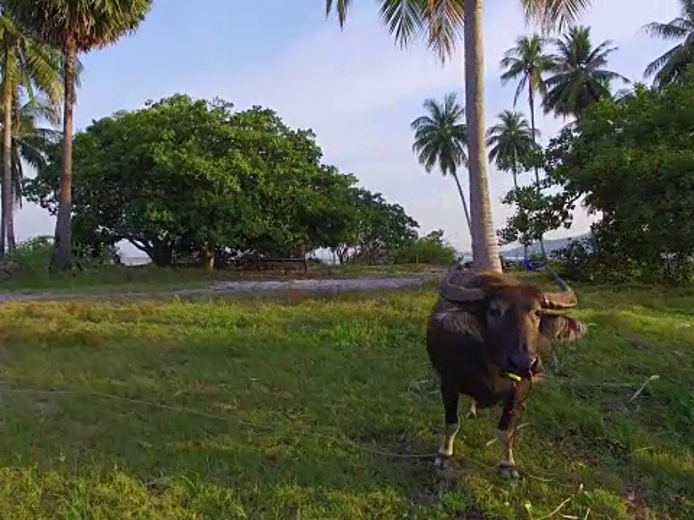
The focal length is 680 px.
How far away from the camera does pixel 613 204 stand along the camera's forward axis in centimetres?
1619

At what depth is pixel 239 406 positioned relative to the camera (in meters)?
6.18

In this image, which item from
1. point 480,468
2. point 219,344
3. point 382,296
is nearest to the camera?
point 480,468

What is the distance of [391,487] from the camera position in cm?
492

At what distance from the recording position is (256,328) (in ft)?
29.6

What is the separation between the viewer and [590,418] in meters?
6.25

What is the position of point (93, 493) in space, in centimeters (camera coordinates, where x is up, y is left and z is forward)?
(-158, 172, 453)

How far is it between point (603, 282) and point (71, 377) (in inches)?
521

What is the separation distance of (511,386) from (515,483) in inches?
28.0

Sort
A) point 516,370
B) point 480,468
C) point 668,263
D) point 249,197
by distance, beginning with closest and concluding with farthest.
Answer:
point 516,370, point 480,468, point 668,263, point 249,197

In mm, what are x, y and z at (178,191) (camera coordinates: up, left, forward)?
(2301, 5649, 22497)

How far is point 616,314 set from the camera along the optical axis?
10.9 m

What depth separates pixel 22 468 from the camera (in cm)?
477

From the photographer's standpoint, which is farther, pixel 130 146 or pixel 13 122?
pixel 13 122

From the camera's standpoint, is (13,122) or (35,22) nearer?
(35,22)

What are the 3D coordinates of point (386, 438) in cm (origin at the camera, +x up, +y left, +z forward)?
(-153, -34, 579)

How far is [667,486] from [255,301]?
745 cm

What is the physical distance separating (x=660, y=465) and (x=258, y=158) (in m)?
19.6

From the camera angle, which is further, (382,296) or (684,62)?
(684,62)

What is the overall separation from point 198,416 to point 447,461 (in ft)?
7.12

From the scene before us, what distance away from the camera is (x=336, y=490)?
15.8 ft

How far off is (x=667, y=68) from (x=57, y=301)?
30.4 metres

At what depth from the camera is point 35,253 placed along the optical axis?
19.4m
